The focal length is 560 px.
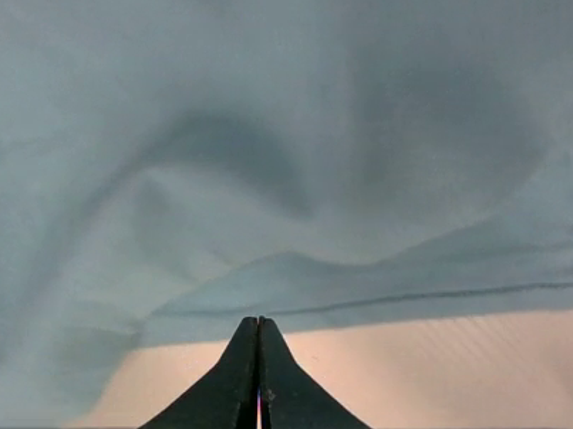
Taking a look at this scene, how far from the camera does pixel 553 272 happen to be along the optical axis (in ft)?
0.67

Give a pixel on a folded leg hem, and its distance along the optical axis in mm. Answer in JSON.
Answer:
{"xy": [451, 290], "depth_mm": 222}

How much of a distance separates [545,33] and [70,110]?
0.617ft

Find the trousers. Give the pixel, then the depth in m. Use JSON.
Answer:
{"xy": [167, 94], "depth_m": 0.226}

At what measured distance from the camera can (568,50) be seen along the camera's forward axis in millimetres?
176

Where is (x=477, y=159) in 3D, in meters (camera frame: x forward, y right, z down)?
(0.198, 0.066, -0.019)

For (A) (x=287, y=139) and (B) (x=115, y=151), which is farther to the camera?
(B) (x=115, y=151)

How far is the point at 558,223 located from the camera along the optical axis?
198mm

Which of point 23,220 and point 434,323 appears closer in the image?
point 434,323

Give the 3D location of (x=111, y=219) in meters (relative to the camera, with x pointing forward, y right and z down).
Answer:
(0.261, -0.083, 0.002)

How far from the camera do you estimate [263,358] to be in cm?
11.0

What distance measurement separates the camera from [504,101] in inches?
7.40

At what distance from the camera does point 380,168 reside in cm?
21.1

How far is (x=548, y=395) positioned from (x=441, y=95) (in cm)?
13.2

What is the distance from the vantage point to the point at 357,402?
0.857 feet

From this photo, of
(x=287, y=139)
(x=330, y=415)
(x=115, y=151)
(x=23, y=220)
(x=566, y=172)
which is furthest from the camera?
(x=23, y=220)

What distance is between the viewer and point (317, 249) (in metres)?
0.23

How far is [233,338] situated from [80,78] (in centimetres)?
16.1

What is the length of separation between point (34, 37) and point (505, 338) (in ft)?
0.76
